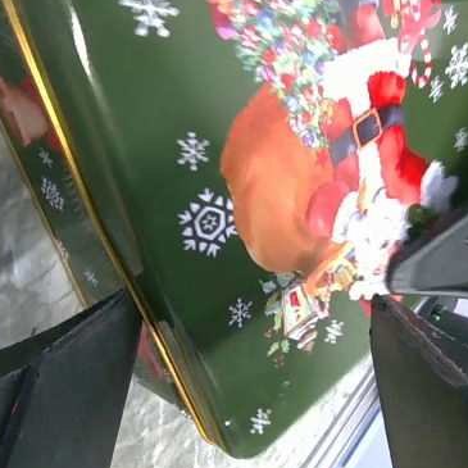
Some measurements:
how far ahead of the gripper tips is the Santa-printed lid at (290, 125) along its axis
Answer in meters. Still 0.036 m.
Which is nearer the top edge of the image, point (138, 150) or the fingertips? Point (138, 150) is closer to the top edge than the fingertips.
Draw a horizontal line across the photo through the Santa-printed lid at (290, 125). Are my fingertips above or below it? In the photo, the fingertips are below the Santa-printed lid at (290, 125).
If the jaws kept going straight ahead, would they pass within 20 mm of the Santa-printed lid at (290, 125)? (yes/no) No
